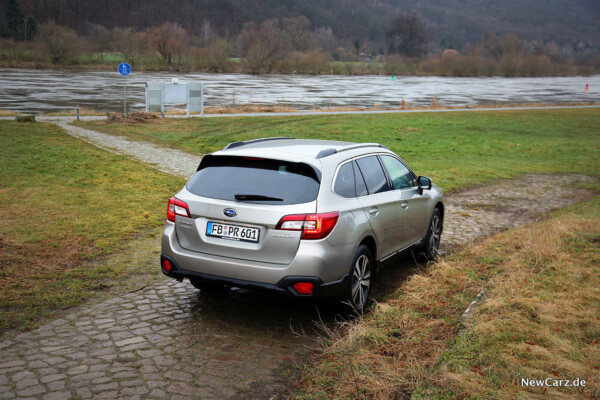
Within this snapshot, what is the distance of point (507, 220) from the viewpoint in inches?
436

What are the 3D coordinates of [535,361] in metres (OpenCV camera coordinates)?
(1.65, 1.13, 4.11)

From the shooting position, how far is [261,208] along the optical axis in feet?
17.0

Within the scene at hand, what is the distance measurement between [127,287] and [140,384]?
2.52m

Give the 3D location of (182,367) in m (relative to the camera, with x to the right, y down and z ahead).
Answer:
(-0.92, 1.32, 4.61)

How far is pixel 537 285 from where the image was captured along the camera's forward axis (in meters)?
5.91

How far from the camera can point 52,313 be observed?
5.75 m

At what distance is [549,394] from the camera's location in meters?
3.63

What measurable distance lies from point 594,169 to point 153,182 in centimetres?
1414

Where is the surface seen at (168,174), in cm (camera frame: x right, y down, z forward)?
(-322, -62, 1435)

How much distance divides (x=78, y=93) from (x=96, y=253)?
42.2 meters

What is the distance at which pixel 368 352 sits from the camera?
4.60m

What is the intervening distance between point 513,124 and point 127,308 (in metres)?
29.9

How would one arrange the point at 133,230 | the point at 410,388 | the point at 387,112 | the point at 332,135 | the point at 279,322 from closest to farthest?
1. the point at 410,388
2. the point at 279,322
3. the point at 133,230
4. the point at 332,135
5. the point at 387,112

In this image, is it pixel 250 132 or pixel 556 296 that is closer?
pixel 556 296

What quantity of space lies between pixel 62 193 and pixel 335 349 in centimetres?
840

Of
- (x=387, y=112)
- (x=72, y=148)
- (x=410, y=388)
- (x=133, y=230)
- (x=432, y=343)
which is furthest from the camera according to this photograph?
(x=387, y=112)

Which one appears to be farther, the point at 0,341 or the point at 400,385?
the point at 0,341

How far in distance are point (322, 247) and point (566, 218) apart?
6659mm

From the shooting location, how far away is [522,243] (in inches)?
320

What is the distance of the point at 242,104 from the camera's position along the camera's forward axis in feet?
129

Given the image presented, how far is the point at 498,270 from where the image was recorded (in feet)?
22.2

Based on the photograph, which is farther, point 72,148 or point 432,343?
point 72,148
